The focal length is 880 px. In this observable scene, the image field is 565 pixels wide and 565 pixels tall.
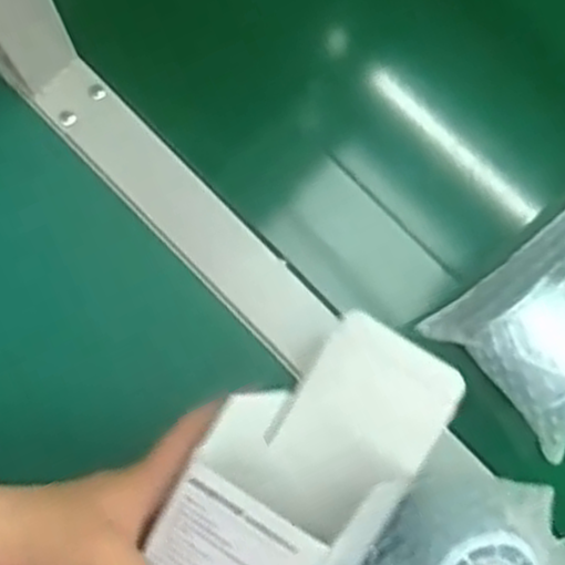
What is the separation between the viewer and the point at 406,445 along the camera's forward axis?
443 mm

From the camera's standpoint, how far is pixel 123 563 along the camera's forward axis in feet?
1.334

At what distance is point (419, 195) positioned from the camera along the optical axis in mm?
1373

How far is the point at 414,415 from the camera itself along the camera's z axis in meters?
0.445

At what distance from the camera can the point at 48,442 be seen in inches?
20.64

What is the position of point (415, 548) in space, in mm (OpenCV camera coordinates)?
(67, 133, 463)

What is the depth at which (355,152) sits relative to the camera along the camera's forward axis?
138.4 centimetres

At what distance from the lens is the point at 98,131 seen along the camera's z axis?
1.762 ft

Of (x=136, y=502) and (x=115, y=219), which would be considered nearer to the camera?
(x=136, y=502)

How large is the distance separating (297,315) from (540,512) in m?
0.173

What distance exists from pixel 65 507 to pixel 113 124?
9.37 inches

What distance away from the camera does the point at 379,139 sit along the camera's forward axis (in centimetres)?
136.1

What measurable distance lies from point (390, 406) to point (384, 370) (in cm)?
1.8

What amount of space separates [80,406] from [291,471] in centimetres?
14.7

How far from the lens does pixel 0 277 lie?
0.530m

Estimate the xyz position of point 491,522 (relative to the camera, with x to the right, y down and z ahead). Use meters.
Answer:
(0.101, 0.115, 0.447)

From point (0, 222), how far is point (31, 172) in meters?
0.036

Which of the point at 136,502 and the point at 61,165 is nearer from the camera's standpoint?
the point at 136,502

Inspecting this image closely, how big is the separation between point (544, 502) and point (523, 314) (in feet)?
0.331

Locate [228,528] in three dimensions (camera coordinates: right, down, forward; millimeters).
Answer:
(-25, 110, 406)
